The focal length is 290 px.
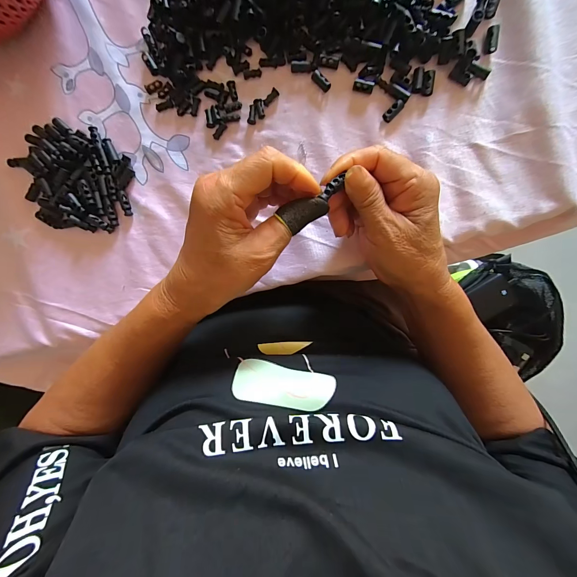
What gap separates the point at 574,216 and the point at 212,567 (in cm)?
37.5

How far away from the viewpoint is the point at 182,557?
141 mm

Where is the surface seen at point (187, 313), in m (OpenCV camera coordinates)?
(-0.074, 0.018, 0.212)

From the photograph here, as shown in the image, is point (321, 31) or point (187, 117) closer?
point (321, 31)

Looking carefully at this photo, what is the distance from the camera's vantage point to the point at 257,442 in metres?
0.19

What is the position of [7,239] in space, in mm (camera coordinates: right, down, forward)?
(-306, -53, 315)

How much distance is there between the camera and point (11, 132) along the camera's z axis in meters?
0.30

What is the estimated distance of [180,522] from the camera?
15.4 cm

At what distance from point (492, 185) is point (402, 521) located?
0.27 m

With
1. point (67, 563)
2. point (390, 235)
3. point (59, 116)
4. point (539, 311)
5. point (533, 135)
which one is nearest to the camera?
point (67, 563)

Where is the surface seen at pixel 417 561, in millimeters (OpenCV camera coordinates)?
(63, 133, 141)

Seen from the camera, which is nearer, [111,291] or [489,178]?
[489,178]

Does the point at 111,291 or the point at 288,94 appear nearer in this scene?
the point at 288,94

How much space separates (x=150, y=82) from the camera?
28.4 cm

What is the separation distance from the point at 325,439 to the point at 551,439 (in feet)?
0.76

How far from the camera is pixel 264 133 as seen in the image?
0.28 meters

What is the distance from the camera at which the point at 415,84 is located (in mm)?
255

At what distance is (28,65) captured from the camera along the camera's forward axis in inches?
11.84

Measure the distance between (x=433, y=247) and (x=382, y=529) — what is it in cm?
17.9

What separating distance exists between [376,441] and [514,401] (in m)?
0.18

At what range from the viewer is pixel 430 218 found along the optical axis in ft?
0.69

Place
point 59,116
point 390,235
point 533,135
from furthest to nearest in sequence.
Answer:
point 59,116
point 533,135
point 390,235

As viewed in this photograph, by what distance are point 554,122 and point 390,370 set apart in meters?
0.25
